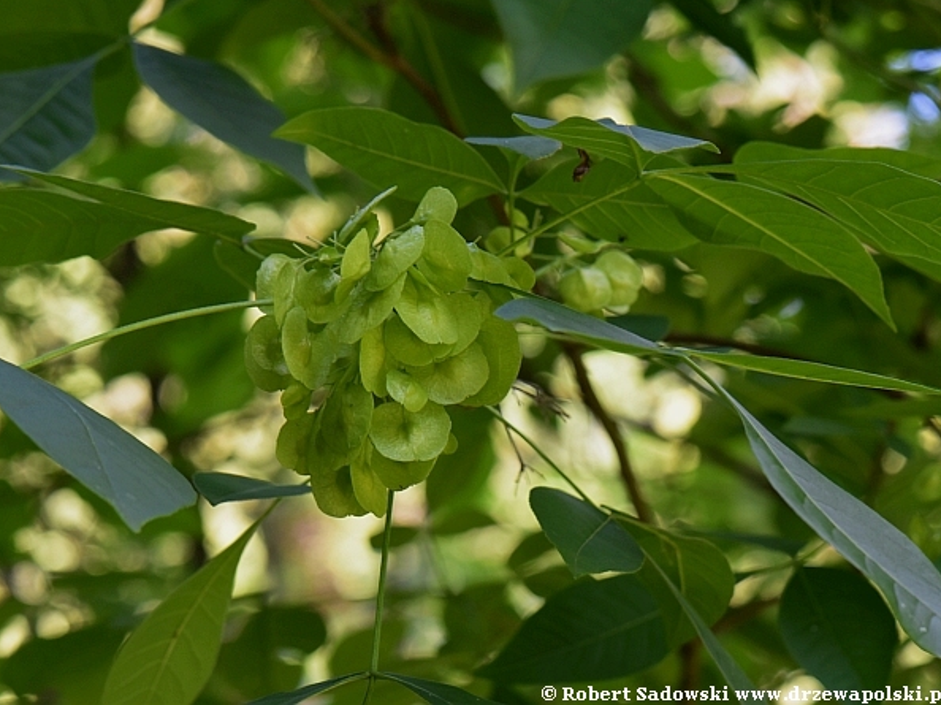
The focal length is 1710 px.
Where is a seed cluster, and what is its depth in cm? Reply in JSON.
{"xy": [382, 352], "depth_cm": 38.1}
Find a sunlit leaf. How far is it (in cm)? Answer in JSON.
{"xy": [395, 152], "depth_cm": 43.2}
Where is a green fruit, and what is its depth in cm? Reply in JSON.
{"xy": [496, 362], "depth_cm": 39.0}
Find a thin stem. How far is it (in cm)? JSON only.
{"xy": [108, 336], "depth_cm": 39.7}
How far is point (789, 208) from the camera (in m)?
0.404
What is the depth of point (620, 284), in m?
0.456
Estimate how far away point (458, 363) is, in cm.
38.6
